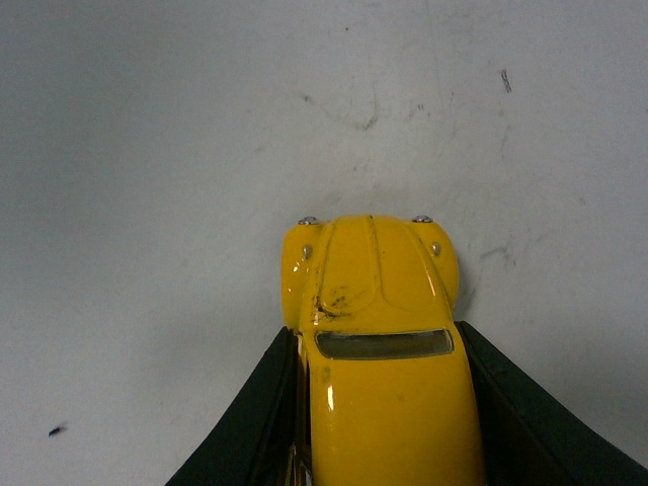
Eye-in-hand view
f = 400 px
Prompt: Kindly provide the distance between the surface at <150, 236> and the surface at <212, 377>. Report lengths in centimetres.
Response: ~4.5 cm.

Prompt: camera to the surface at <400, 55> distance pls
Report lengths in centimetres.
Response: ~13.9 cm.

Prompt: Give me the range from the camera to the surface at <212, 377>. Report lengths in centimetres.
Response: ~10.9 cm.

